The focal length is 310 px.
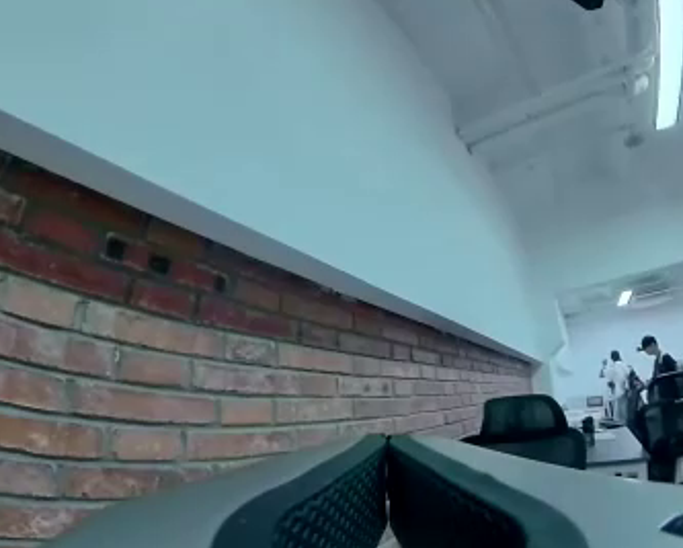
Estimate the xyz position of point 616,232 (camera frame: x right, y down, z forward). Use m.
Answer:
(2.752, -0.448, 2.414)

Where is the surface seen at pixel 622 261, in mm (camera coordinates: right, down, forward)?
(2739, -148, 2326)

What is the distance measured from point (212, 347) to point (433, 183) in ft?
3.36

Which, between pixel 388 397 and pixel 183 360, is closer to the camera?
pixel 183 360

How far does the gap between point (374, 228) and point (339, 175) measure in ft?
0.51

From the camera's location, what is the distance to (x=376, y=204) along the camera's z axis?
800 mm

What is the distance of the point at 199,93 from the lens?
46.4 cm

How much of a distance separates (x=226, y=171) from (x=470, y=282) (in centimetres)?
108.5

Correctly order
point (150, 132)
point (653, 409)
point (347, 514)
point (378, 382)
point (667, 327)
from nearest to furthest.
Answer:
point (347, 514)
point (150, 132)
point (378, 382)
point (653, 409)
point (667, 327)

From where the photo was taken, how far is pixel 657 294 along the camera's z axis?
3.32 m

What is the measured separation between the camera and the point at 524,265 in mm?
2633

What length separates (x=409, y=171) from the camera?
3.380ft

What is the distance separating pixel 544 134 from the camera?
6.644ft

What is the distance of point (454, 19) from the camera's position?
1.40 m

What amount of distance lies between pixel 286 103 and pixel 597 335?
516.4cm

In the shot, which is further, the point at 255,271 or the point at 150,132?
the point at 255,271

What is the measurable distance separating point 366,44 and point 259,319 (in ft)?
3.65

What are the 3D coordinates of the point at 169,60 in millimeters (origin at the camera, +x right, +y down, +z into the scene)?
(-288, -347, 427)

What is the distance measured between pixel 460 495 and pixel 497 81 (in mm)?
2382

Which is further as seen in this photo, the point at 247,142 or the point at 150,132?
the point at 247,142

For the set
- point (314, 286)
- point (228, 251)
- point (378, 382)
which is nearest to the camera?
point (228, 251)

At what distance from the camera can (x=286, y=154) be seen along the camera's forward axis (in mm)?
585

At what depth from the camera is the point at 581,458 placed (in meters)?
0.82
